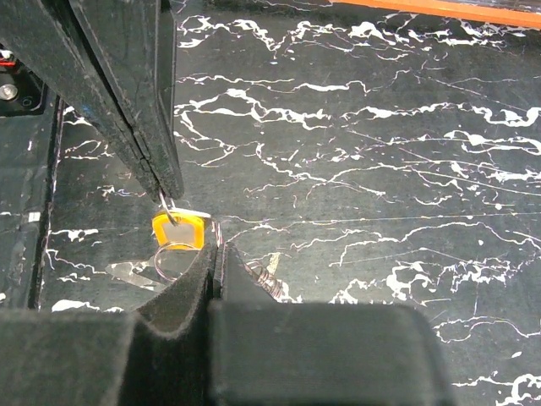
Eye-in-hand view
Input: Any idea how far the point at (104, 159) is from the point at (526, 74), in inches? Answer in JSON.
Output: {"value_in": 20.0}
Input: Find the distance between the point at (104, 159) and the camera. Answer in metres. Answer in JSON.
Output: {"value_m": 0.353}
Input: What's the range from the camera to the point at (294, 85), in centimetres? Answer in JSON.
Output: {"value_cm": 42.3}
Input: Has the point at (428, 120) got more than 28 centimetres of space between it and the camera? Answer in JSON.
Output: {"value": true}
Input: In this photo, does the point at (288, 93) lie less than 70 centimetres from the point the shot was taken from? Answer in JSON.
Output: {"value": true}
